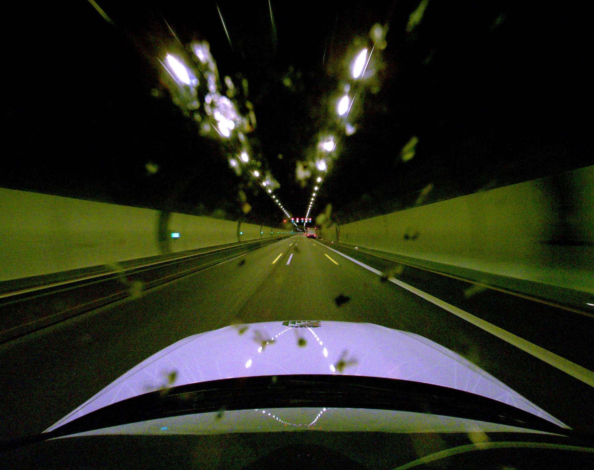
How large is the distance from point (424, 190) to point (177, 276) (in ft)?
39.9

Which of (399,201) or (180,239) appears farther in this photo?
(180,239)

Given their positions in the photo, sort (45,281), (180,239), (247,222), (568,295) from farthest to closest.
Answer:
(247,222) > (180,239) > (45,281) > (568,295)

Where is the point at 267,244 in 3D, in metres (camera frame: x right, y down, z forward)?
(-3.78, 1.16, 30.08)

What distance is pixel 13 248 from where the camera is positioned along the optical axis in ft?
26.3

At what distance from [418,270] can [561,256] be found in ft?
13.1

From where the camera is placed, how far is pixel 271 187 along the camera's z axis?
106 ft

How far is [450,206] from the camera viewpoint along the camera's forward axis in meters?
10.8

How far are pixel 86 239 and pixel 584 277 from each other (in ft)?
56.8

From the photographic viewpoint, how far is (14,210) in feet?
26.3

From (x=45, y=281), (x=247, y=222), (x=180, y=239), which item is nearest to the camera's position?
(x=45, y=281)

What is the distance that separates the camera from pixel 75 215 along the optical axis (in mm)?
10189

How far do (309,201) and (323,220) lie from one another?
1800 cm

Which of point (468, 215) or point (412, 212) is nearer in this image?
point (468, 215)

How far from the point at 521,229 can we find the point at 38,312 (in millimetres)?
12090

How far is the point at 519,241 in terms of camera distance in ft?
24.8

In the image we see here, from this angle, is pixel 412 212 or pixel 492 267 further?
pixel 412 212

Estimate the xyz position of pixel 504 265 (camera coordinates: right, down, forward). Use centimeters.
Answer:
(701, 103, 792)

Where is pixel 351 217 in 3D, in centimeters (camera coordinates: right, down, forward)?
(719, -228, 3084)

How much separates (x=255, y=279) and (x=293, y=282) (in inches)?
54.8

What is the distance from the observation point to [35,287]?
7.17m

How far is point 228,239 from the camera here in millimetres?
31509

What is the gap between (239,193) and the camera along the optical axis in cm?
2741
